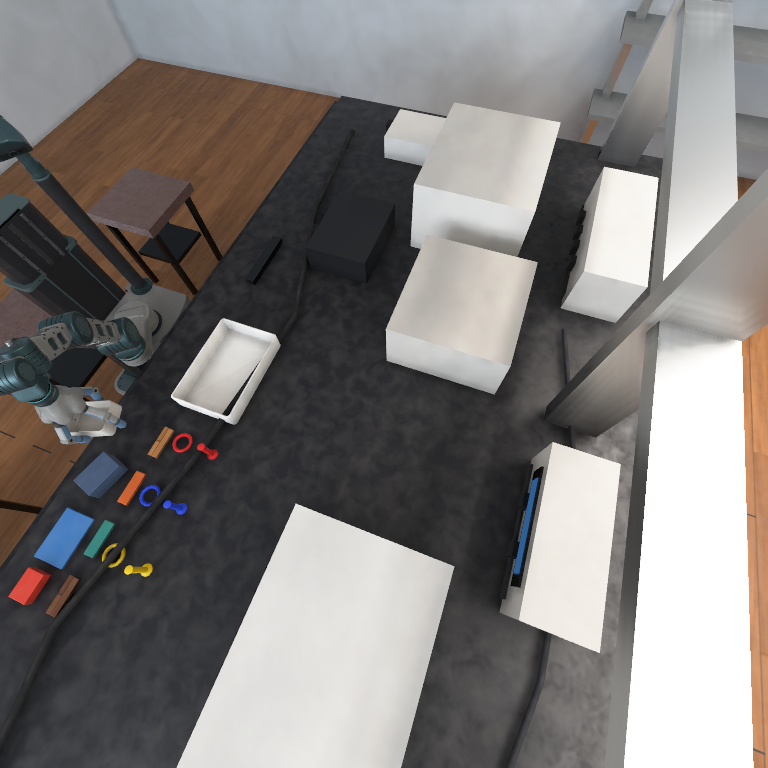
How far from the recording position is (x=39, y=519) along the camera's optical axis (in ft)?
3.55

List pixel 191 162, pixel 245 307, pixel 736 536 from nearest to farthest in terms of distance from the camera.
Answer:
pixel 736 536
pixel 245 307
pixel 191 162

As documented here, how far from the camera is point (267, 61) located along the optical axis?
10.842 ft

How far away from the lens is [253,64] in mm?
3369

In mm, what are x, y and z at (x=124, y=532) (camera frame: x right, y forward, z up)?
(-690, 1033, -395)

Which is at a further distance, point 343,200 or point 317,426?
point 343,200

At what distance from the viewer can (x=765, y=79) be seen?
2351mm

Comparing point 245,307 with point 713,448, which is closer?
point 713,448

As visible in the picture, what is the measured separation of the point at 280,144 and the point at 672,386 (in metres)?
3.38

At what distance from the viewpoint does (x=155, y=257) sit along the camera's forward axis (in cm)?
227.5

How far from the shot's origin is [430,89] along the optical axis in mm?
3047

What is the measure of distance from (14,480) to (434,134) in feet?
8.50

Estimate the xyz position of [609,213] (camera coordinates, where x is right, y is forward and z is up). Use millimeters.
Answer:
(730, 1259, 552)

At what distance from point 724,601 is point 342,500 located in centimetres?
78.7

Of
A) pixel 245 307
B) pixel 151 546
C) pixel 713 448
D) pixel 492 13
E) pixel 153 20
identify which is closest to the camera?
pixel 713 448

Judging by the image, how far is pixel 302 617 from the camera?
2.631ft

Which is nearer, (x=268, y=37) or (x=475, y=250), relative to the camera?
(x=475, y=250)

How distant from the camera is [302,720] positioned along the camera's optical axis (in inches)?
28.72

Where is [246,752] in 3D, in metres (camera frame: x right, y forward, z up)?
(-0.252, 0.711, -0.674)

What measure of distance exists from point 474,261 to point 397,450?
61.5 cm

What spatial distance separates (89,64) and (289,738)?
4.89 meters

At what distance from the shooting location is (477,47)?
8.900 feet

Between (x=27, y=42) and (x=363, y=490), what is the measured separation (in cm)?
428.0
